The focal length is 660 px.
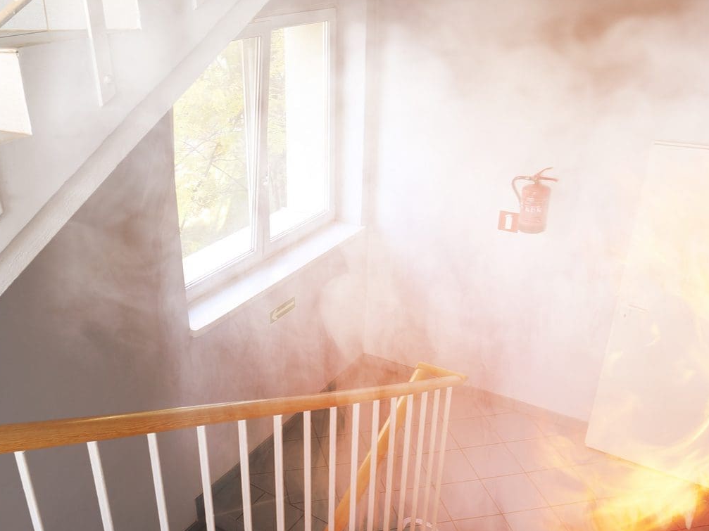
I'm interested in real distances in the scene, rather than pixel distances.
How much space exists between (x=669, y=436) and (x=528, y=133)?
194 centimetres

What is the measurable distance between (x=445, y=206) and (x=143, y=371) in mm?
2339

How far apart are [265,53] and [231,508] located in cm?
248

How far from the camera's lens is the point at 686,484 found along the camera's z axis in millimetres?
4202

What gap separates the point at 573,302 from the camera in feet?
14.0

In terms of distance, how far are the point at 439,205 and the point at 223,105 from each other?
1.62 m

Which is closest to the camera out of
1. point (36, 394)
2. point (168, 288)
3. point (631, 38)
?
point (36, 394)

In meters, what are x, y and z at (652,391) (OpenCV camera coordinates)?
(1.67, 0.74, 4.19)

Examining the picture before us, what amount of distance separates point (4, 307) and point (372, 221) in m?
2.91

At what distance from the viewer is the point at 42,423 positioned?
1.06 m

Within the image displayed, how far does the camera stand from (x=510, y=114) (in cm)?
409

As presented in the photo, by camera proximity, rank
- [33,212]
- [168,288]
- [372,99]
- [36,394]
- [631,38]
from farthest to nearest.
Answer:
[372,99]
[631,38]
[168,288]
[36,394]
[33,212]

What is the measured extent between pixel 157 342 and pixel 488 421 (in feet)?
8.27

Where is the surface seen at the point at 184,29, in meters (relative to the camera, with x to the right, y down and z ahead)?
(-0.43, -0.59, 1.62)

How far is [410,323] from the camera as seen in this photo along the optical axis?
484cm

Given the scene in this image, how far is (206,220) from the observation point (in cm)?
357

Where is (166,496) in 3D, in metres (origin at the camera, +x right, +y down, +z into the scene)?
(-0.96, 1.18, 3.21)

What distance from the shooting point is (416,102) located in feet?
14.1

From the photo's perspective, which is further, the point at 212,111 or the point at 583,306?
the point at 583,306

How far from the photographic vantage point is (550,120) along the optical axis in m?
4.00

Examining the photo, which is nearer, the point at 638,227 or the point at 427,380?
the point at 427,380

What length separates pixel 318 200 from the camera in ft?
14.9

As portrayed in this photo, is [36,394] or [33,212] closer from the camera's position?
[33,212]
